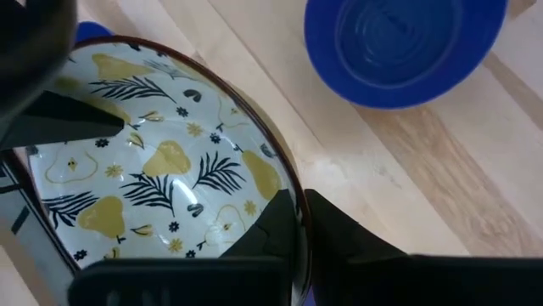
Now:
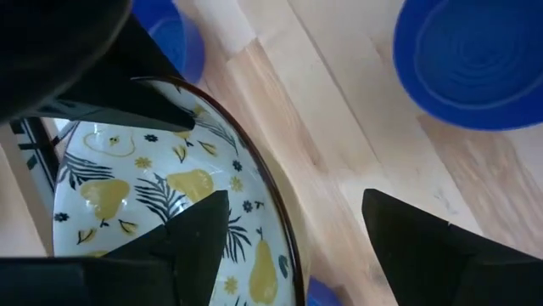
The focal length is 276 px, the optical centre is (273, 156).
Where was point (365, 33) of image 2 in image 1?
[291, 31]
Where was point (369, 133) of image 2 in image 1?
[312, 124]
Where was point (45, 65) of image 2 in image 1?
moved
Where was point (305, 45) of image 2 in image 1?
[240, 51]
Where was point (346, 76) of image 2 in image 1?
[282, 74]
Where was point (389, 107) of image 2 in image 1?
[325, 97]
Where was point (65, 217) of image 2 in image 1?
moved
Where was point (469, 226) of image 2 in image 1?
[414, 196]
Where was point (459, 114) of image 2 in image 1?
[383, 94]
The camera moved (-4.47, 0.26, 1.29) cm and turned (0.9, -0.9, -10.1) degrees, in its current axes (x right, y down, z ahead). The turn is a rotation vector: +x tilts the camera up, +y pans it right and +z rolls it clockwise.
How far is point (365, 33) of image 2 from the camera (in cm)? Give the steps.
Match in image 1: (291, 31)
Lens distortion: small
With the camera's turn undone = (291, 31) rotated by (-0.9, 0.9, 10.1) degrees = (316, 41)
Disparity in x = 316 - 365 = -49 px
Pixels from centre = 316 - 273 = 43 px
Depth = (focal length * move right - pixels from centre * move ahead) / disparity = (276 * (-4.47) - 43 * 1.29) / (-49) = (-1233.72 - 55.47) / (-49) = -1289.19 / (-49) = 26.3 cm
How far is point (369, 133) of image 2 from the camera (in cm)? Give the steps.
Match in image 1: (312, 124)
Lens distortion: small
With the camera's turn undone = (312, 124) rotated by (-0.9, 0.9, 10.1) degrees = (321, 136)
Disparity in x = 321 - 369 = -48 px
Pixels from centre = 321 - 273 = 48 px
Depth = (focal length * move right - pixels from centre * move ahead) / disparity = (276 * (-4.47) - 48 * 1.29) / (-48) = (-1233.72 - 61.92) / (-48) = -1295.64 / (-48) = 27.0 cm
